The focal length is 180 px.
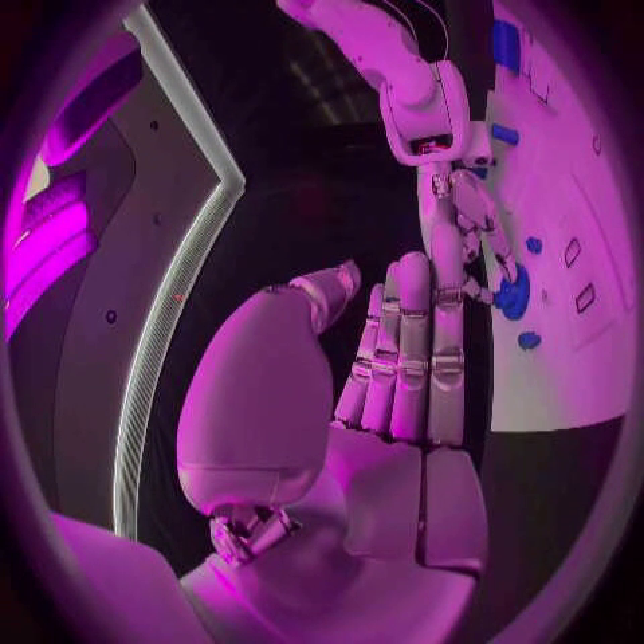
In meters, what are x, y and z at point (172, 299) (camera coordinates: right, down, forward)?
(-1.129, -0.129, 1.041)

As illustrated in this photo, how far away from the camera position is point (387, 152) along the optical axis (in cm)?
100.3

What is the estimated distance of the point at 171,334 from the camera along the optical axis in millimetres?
1030

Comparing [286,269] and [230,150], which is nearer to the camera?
[286,269]

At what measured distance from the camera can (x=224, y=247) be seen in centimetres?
124.0

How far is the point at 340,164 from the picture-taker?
1.118m

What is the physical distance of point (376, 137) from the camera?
3.392 ft

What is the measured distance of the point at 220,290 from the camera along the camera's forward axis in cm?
106.5

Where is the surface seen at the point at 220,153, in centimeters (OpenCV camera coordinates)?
(-102.9, -131.7, 129.7)

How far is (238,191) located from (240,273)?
1003 millimetres

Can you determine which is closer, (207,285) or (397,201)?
(397,201)

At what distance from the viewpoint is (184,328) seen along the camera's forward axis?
1.065 metres

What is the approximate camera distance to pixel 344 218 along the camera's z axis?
3.041 feet

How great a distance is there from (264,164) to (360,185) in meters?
1.077

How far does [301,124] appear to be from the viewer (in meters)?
1.114

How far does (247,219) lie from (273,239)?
0.436 meters

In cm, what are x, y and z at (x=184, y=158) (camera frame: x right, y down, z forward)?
(-122.3, -112.7, 102.8)

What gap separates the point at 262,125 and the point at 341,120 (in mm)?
711

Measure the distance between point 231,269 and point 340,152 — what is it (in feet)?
3.542

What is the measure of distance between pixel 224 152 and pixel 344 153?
1203mm

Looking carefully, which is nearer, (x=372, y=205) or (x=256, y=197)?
(x=372, y=205)
